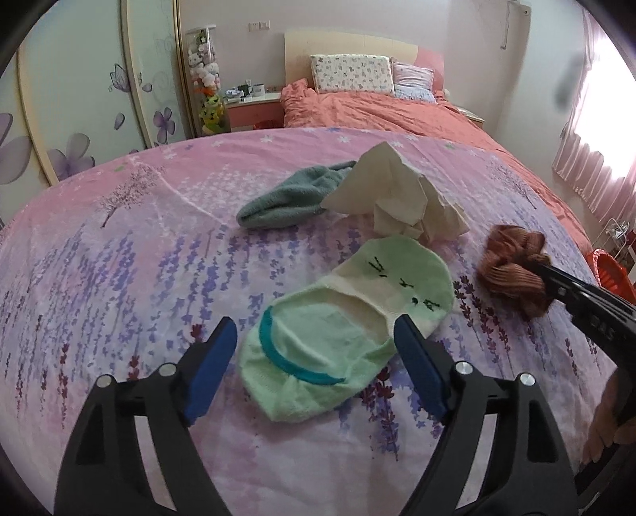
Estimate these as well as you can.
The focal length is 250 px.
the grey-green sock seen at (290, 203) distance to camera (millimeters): 185
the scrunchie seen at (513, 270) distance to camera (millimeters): 128
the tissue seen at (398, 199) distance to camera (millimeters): 153
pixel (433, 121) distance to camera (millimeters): 1256
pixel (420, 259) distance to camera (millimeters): 151
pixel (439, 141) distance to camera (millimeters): 348
